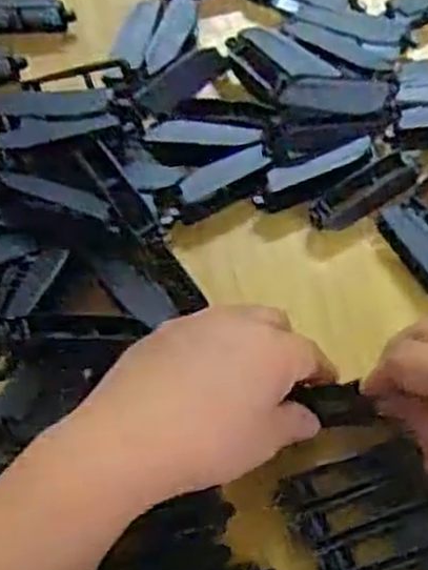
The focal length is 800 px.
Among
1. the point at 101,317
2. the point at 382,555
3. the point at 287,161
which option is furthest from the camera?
the point at 287,161

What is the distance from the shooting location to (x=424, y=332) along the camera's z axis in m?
0.34

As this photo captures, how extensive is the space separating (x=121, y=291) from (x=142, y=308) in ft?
0.04

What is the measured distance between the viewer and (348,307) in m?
0.42

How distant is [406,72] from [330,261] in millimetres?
130

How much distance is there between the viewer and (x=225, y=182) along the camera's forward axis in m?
0.46

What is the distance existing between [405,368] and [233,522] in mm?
108

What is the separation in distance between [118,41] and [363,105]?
145 mm

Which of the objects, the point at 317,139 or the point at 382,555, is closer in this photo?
the point at 382,555

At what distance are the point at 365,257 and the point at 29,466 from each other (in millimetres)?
221

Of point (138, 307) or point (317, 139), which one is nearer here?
point (138, 307)

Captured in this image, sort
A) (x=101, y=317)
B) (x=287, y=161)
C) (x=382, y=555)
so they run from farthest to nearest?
(x=287, y=161) > (x=101, y=317) > (x=382, y=555)

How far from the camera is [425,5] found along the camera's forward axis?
521 mm

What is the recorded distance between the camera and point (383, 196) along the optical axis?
450 mm

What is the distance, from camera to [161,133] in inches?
18.45

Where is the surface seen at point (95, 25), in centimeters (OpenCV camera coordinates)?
(-7.0, -15.3, 52.8)

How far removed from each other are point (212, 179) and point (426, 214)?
11.8cm

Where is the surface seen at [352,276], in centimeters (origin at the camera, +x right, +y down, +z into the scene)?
(7.5, -0.5, 43.2)

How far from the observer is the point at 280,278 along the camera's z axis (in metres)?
0.43

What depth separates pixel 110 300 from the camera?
40.8 centimetres

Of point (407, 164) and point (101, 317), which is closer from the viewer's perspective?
point (101, 317)

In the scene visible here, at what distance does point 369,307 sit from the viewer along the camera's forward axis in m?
0.42

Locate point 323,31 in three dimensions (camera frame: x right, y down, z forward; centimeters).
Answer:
(6.7, -15.0, 51.3)
